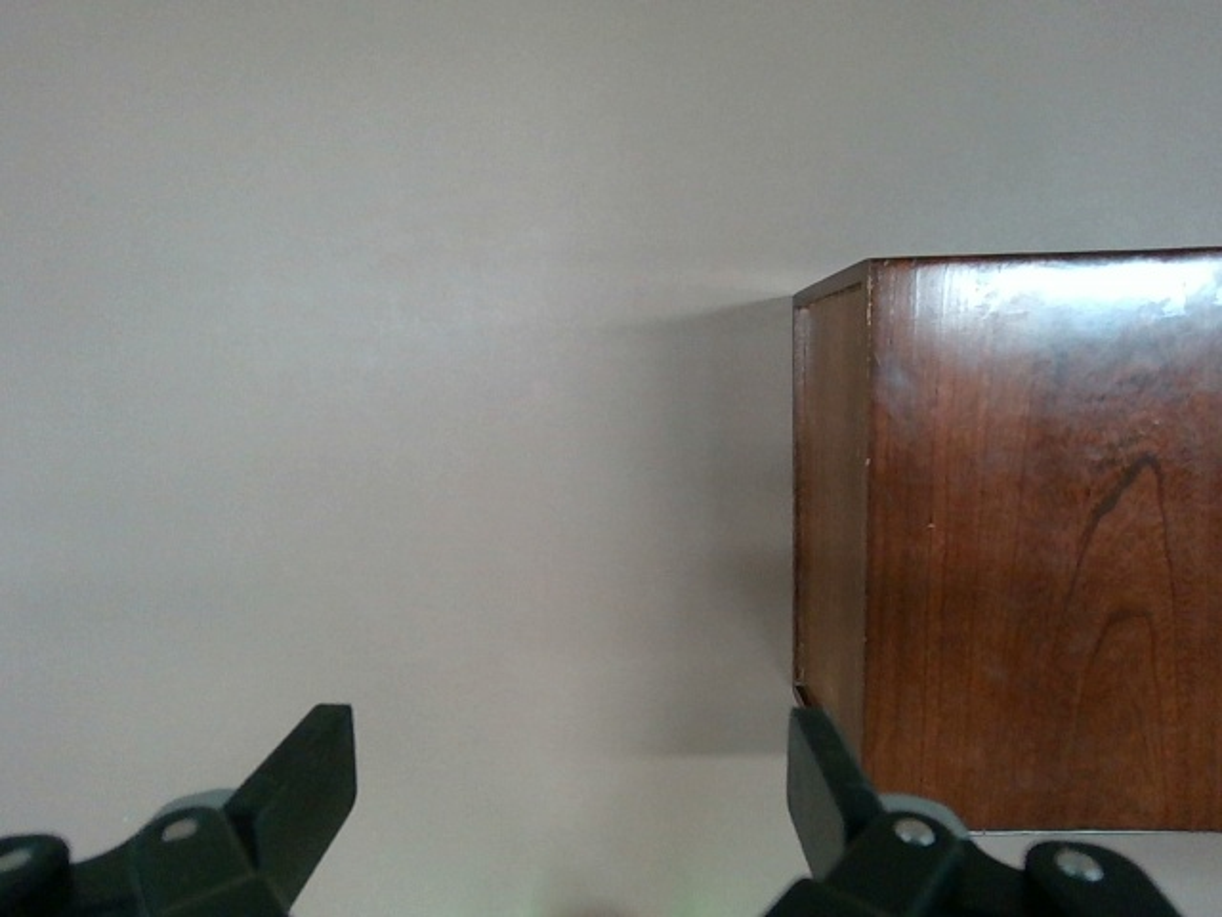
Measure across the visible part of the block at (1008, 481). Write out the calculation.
Physical size ≈ 33.9 cm
Edges: (1008, 256), (1008, 828)
Size in the image = 828 − 256 = 572 px
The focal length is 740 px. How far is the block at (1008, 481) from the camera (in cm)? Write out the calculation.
Distance = focal length × physical size / size in the image = 740 × 33.9 / 572 = 43.9 cm
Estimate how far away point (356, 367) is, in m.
0.638
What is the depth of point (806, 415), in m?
0.580
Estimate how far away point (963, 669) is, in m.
0.435
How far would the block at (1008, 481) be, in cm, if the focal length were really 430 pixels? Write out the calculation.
Distance = focal length × physical size / size in the image = 430 × 33.9 / 572 = 25.5 cm
